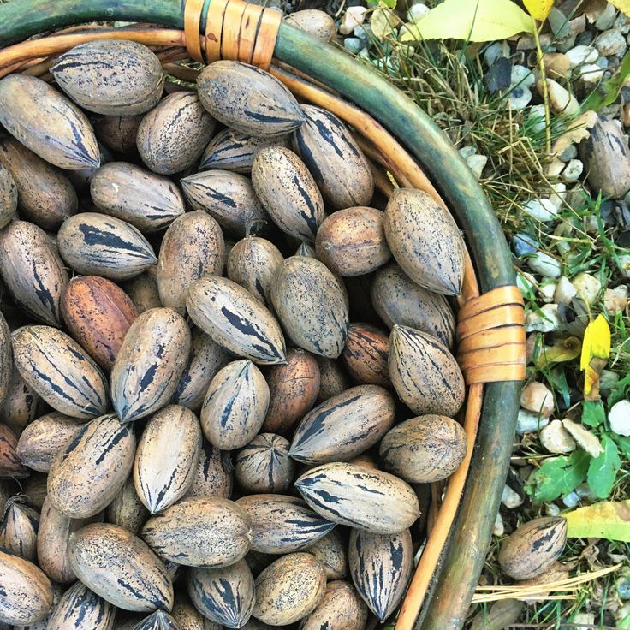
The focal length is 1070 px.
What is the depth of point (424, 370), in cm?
36.8
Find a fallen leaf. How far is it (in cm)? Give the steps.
Pixel: (594, 355)
Edges: (589, 400), (599, 315)
Size in pixels = sqrt((599 - 589)**2 + (400 - 315)**2) = 86 px
True size ~ 3.4 cm
Depth = focal length * true size / size in pixels = 1070 * 3.4 / 86 = 42.3 cm
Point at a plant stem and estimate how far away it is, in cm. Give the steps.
Pixel: (543, 90)
Edges: (531, 16), (550, 151)
Size in pixels = sqrt((550 - 531)**2 + (151 - 16)**2) = 136 px
True size ~ 5.8 cm
Depth = focal length * true size / size in pixels = 1070 * 5.8 / 136 = 45.6 cm
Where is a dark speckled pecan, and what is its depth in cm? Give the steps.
Pixel: (110, 77)
Edges: (50, 68), (163, 84)
Size in pixels = sqrt((163 - 50)**2 + (84 - 68)**2) = 114 px
True size ~ 4.0 cm
Depth = focal length * true size / size in pixels = 1070 * 4.0 / 114 = 37.5 cm
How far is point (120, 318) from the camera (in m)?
0.38
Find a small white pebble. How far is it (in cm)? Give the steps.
Pixel: (543, 319)
Edges: (525, 323), (559, 315)
Size in pixels = sqrt((559 - 525)**2 + (323 - 315)**2) = 35 px
True size ~ 1.5 cm
Depth = focal length * true size / size in pixels = 1070 * 1.5 / 35 = 45.9 cm
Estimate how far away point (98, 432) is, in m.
0.36
